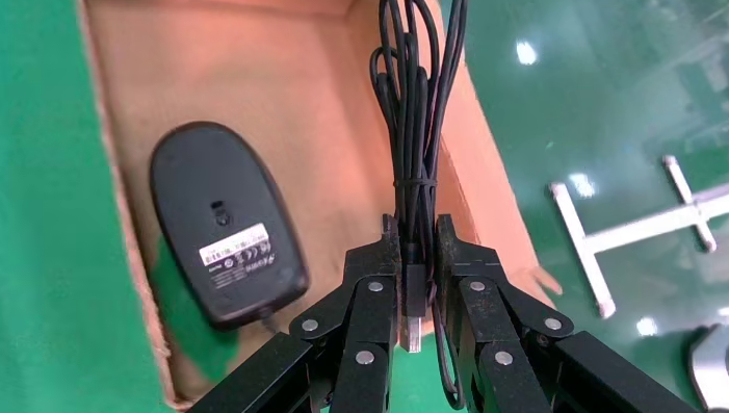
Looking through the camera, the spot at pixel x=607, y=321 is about 36.4 cm away.
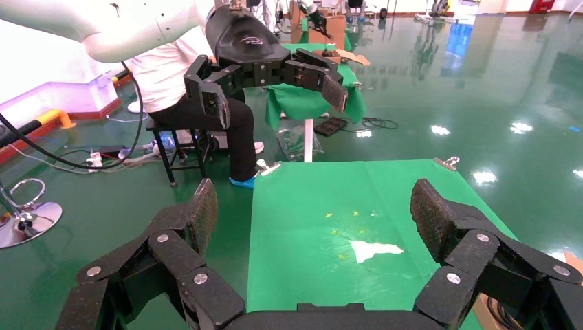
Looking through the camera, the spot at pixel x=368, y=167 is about 87.3 cm away.
